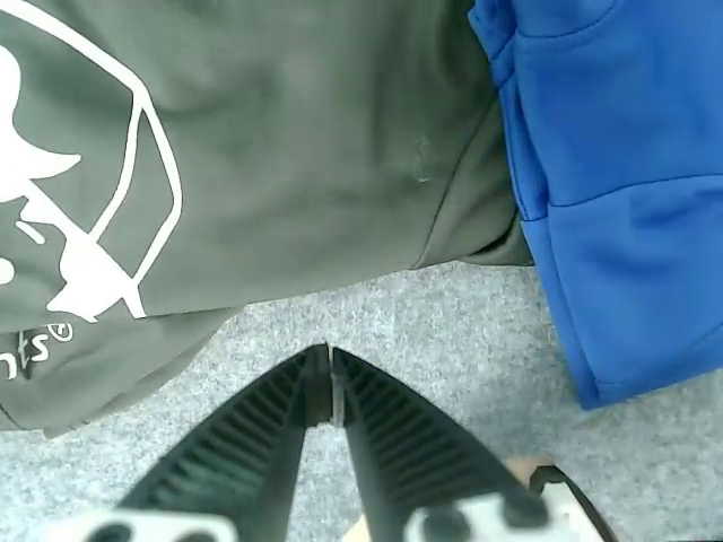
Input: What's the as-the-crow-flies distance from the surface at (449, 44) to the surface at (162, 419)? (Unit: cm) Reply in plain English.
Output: Somewhere around 20.8 cm.
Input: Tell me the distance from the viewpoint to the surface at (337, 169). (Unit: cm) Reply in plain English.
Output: It's about 17.6 cm away.
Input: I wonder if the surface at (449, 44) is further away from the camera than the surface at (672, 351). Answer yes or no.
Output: no
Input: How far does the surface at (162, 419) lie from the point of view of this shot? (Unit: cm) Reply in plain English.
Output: It's roughly 24.8 cm from the lens.
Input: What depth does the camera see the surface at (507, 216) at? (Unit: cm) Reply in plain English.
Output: The surface at (507, 216) sits about 19.5 cm away.
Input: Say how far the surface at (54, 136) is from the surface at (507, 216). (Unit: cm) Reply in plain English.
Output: Somewhere around 15.6 cm.
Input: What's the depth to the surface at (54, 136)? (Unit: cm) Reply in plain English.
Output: Around 15.7 cm.
